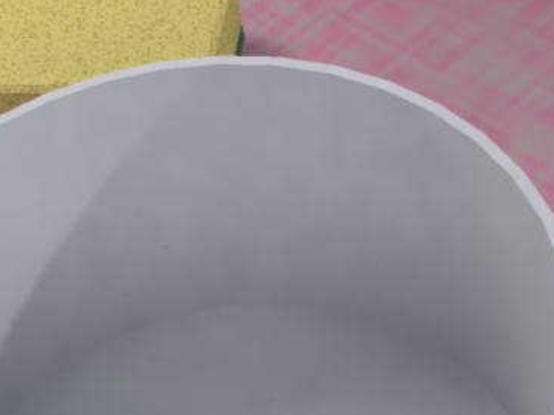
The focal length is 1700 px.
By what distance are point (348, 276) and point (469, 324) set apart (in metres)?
0.04

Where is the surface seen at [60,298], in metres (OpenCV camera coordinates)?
(-0.059, 0.025, 0.460)

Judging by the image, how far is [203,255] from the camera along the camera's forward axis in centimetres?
46.9

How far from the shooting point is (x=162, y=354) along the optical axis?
0.47m

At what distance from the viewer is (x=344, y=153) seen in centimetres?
43.0

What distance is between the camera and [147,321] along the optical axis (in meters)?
0.48

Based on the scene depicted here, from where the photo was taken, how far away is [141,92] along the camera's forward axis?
0.42m

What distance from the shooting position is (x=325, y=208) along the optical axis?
1.469ft

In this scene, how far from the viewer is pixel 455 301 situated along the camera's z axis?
0.44 m

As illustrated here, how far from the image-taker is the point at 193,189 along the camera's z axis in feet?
1.48

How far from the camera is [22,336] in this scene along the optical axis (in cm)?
45.8

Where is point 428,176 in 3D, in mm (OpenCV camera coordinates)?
(37, -8, 416)

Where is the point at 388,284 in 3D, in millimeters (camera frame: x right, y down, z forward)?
(30, 21, 459)
